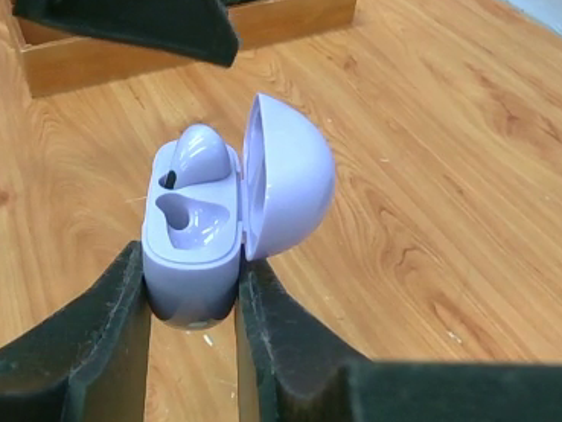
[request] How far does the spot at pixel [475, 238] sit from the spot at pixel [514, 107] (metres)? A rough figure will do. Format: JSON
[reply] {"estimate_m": 0.18}
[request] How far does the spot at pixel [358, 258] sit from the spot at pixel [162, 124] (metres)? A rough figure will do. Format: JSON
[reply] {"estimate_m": 0.21}
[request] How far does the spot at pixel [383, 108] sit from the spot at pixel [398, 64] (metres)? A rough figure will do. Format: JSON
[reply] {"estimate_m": 0.08}
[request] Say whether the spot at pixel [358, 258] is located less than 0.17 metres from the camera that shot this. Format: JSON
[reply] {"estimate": false}
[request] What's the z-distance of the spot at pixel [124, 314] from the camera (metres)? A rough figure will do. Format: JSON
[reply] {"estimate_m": 0.10}
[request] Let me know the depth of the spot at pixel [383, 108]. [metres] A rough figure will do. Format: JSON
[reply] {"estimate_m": 0.54}
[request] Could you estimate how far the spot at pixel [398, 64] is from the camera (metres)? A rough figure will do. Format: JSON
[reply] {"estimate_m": 0.60}
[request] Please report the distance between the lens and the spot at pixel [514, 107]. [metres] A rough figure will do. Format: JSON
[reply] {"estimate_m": 0.56}
